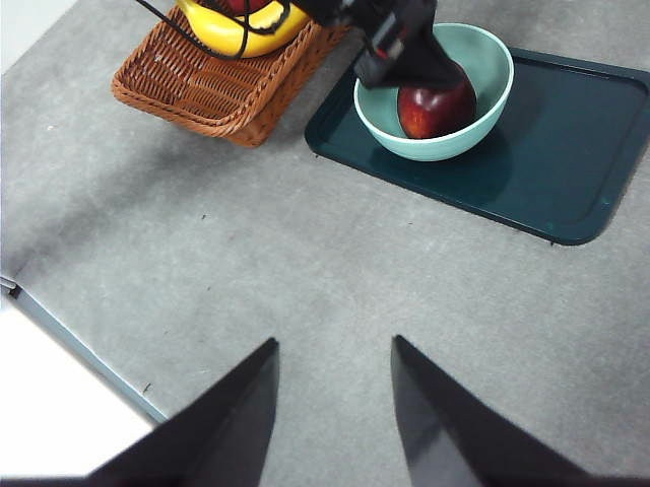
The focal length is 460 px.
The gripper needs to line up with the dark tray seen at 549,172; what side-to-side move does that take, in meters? right: 0.164 meters
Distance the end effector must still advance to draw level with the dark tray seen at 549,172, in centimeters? 24.0 centimeters
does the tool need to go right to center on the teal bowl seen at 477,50 yes
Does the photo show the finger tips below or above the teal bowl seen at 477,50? below
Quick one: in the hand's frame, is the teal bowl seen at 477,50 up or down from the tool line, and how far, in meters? up: 0.082 meters
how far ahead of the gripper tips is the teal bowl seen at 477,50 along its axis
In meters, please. 0.291 meters
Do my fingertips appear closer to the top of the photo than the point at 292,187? no
